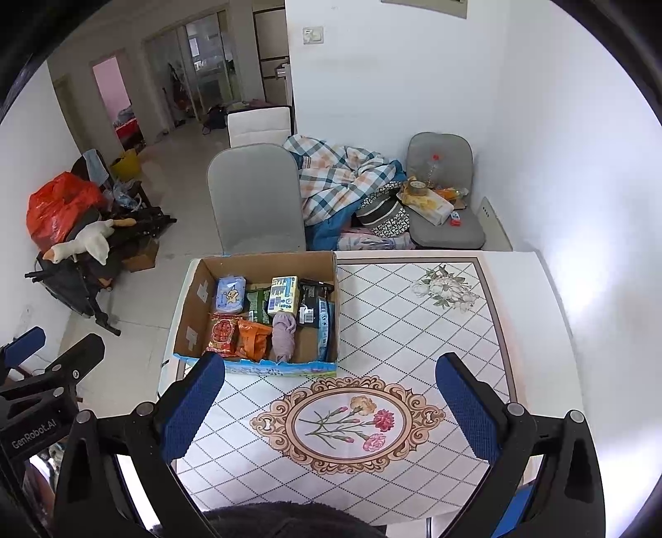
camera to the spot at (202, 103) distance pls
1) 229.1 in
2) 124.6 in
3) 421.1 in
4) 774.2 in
2) 124.6 in
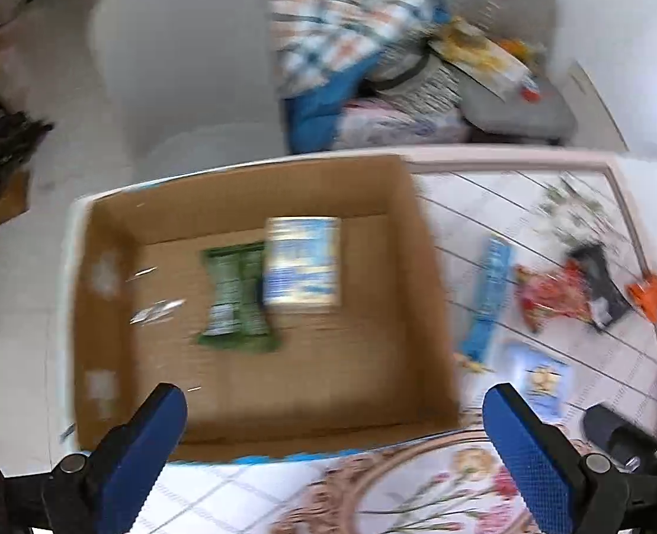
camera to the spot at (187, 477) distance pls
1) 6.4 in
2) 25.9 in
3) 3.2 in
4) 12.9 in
4) 12.9 in
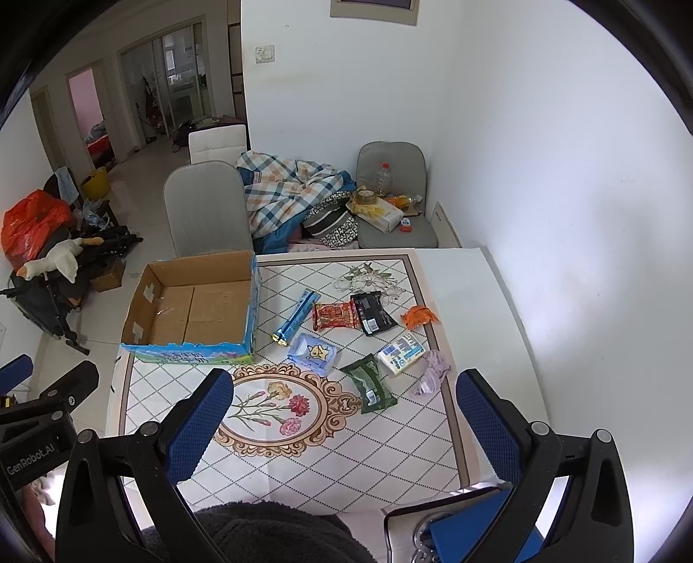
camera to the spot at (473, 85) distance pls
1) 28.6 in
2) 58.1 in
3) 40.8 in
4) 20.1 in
1) 28.6 in
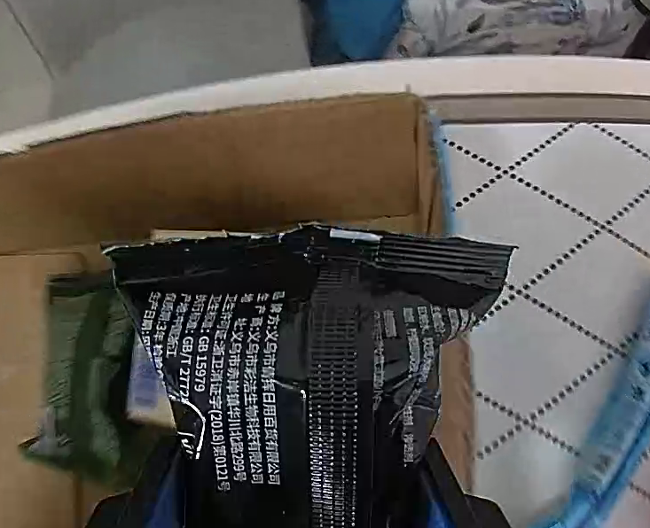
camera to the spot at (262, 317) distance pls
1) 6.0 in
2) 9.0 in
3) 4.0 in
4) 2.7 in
3) 4.0 in
